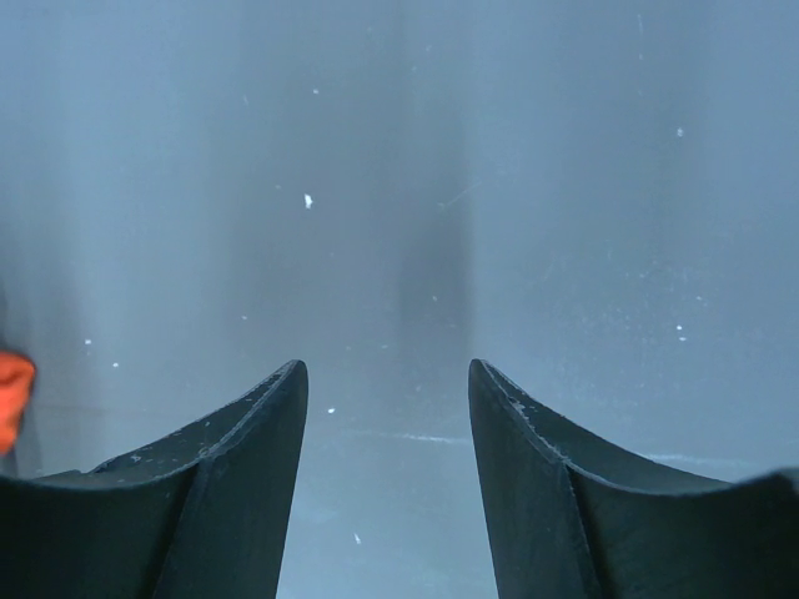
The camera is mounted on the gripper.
Counting only the direction the gripper points, the orange t-shirt at (18, 371) is ahead of the jaw tips by 0.071 m.
Compared with the fingertips, the orange t-shirt at (18, 371) sits off to the side by 0.218 m left.
